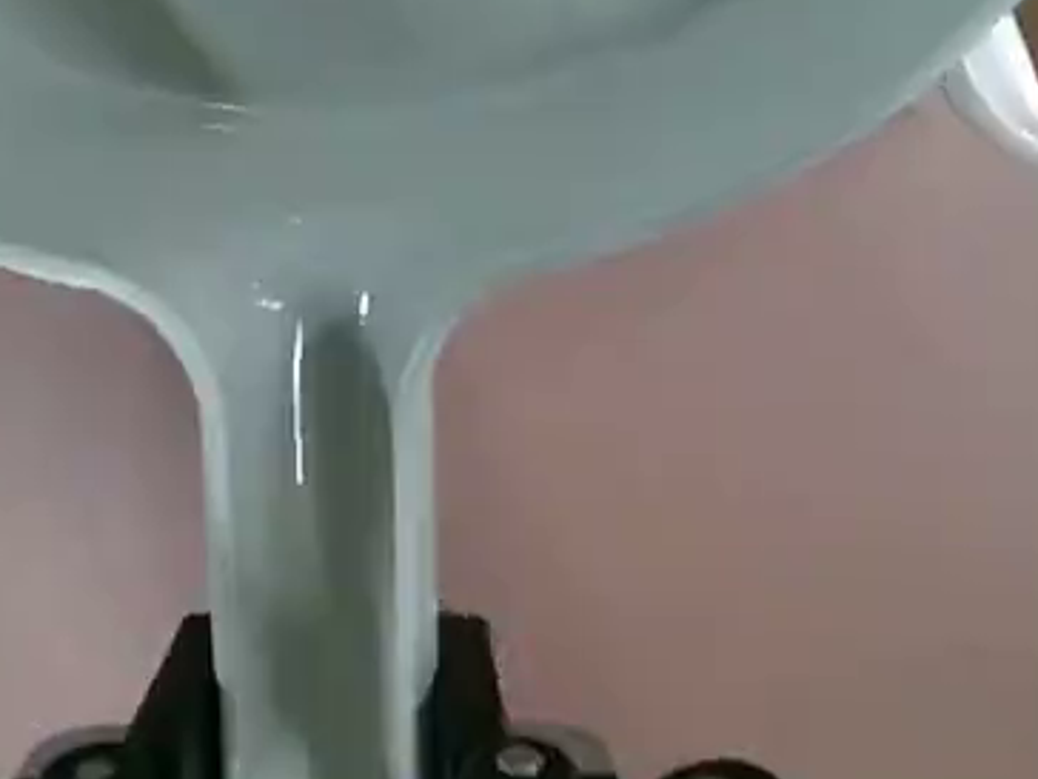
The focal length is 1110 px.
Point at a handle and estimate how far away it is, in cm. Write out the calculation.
Position in the image: (315, 383)
Endpoints: (215, 626), (434, 607)
Span in pixels = √((434 - 215)² + (626 - 607)²) = 220 px
True span ≈ 2.7 cm
Distance = focal length × true span / span in pixels = 1110 × 2.7 / 220 = 13.6 cm
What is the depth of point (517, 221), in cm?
14.8
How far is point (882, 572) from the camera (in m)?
0.47
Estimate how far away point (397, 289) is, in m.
0.14
